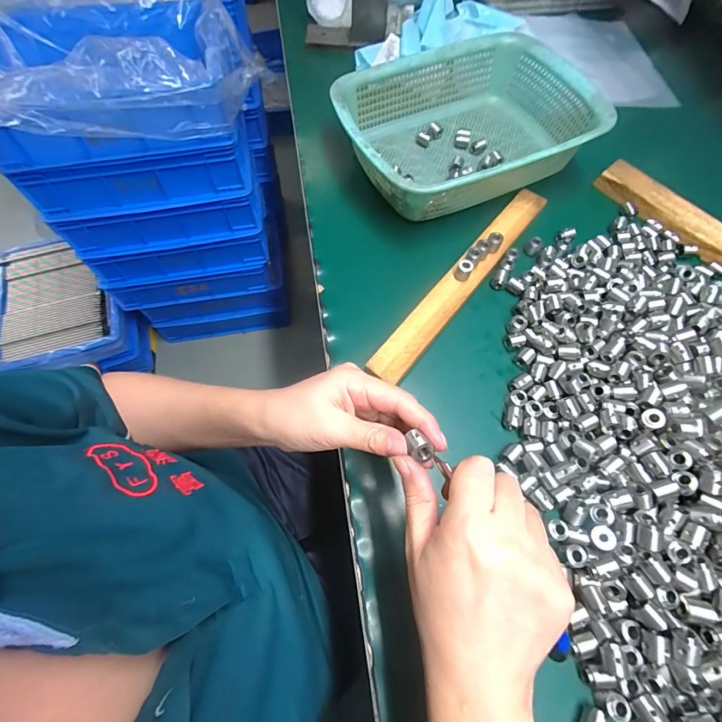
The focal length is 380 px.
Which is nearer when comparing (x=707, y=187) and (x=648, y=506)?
(x=648, y=506)

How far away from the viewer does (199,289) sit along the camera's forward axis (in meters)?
1.019

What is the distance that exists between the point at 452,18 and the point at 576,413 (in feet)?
2.326

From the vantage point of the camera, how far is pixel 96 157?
2.163ft

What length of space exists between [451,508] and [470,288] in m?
0.262

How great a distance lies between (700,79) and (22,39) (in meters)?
1.247

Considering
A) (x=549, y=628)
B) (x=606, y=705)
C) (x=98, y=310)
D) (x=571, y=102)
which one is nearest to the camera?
(x=549, y=628)

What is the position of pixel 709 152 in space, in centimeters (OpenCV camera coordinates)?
(66.3, -39.6, 73.1)

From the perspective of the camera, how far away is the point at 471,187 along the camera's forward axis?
1.423 ft

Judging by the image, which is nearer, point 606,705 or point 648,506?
point 606,705

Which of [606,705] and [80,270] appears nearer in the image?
[606,705]

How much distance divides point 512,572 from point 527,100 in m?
0.605

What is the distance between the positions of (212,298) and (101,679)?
3.263ft

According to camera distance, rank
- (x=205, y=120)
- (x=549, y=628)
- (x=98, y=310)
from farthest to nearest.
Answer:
(x=98, y=310) → (x=205, y=120) → (x=549, y=628)

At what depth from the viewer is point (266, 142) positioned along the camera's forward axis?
1.039 meters

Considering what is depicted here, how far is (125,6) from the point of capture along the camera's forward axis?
0.707 meters

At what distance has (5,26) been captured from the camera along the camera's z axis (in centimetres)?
68.7

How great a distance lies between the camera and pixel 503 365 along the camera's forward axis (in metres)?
0.391

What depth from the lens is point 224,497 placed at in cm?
26.4

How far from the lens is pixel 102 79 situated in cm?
57.4

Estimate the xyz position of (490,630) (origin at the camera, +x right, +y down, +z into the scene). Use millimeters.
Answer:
(64, 134, 191)

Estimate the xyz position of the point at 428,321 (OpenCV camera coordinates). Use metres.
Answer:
(0.069, -0.040, 0.389)

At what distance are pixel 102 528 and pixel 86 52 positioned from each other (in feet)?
2.255
